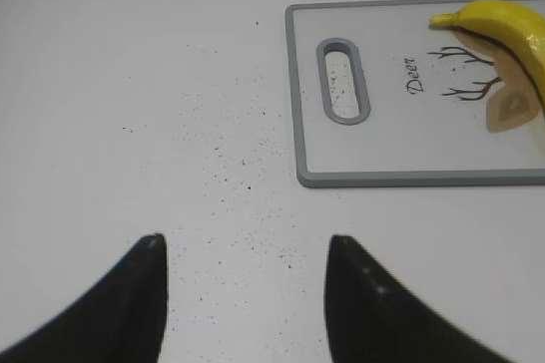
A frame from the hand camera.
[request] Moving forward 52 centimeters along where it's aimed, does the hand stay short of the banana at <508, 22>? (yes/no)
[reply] no
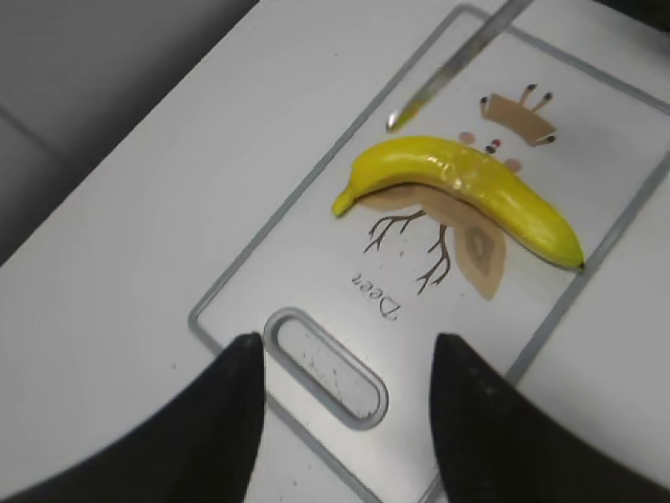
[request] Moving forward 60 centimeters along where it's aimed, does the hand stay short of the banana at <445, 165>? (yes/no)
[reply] no
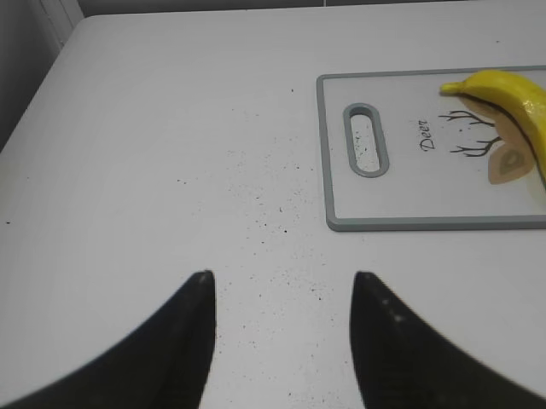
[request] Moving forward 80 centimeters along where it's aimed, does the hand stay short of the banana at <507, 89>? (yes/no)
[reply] no
